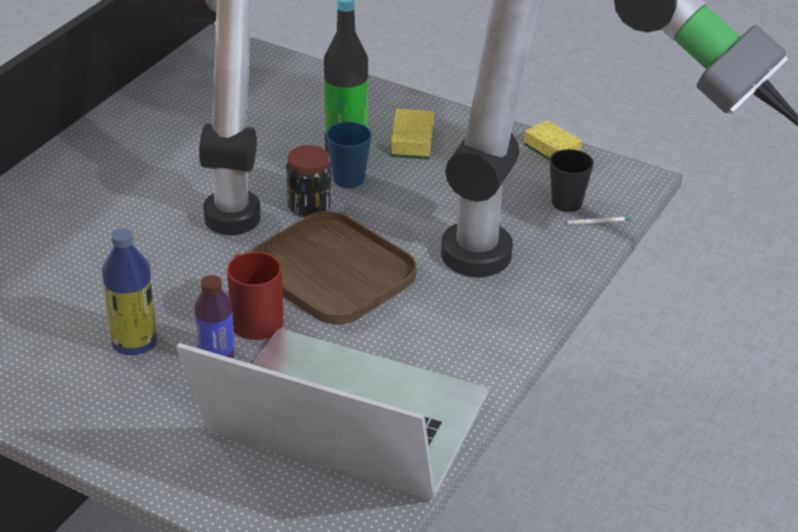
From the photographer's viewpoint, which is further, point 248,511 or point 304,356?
point 304,356

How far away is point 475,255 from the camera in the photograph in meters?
2.38

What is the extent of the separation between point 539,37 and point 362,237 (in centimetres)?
246.3

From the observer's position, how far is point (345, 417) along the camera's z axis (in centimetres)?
191.6

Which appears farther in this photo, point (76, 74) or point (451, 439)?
point (76, 74)

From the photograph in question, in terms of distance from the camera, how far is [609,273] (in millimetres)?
2417

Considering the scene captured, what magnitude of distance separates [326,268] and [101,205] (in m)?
0.42

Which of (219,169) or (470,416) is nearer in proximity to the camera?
(470,416)

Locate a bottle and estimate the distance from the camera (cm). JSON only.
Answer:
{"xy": [129, 297], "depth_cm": 216.4}

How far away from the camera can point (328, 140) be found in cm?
252.9

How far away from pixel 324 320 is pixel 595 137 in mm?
2195

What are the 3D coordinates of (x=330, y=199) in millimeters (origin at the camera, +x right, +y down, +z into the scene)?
(-115, -111, 2519)

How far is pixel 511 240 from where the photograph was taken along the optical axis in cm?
241.9

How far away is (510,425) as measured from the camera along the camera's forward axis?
11.158 ft

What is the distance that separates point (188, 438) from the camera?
2.10 meters

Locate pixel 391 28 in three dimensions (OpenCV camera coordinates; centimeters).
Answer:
(-2.3, -76.2, 480.5)

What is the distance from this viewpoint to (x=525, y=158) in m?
2.66

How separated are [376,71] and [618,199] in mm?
2131
